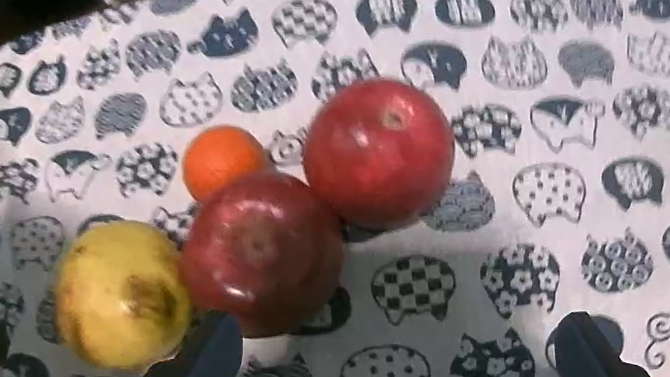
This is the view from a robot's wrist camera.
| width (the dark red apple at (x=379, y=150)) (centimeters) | 6.6 |
